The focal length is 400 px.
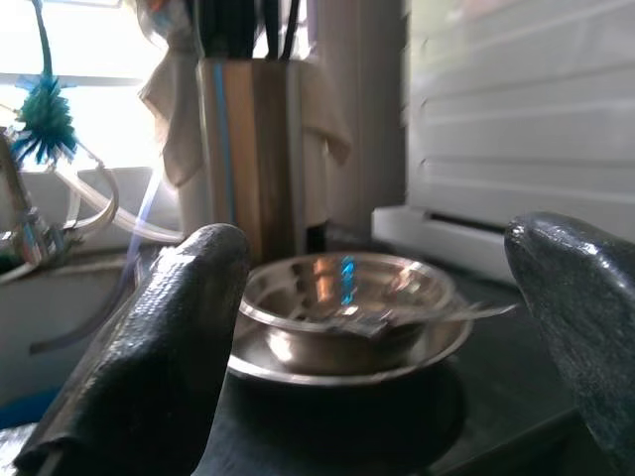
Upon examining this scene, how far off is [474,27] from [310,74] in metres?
0.203

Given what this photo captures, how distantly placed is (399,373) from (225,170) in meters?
0.288

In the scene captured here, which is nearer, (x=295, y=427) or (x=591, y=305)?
(x=591, y=305)

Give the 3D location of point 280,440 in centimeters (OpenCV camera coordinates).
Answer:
(-1.9, 11.2, 20.5)

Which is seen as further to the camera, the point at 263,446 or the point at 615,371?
the point at 263,446

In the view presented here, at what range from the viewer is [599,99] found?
362mm

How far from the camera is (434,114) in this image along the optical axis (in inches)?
21.00

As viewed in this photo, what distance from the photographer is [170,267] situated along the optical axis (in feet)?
0.236

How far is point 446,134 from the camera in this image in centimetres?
51.7

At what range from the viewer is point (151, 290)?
6.6 centimetres

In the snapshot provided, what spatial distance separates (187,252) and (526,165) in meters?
0.443

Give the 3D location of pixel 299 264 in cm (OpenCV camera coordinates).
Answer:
(-1.3, 2.6, 30.6)

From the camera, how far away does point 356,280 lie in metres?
0.307

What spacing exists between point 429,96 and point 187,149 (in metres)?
0.333

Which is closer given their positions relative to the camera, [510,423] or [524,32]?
[510,423]

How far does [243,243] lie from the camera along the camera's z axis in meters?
0.091

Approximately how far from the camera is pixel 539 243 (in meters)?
0.084

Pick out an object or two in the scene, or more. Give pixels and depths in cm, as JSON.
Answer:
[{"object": "top steel bowl", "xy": [348, 297], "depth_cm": 30.3}]
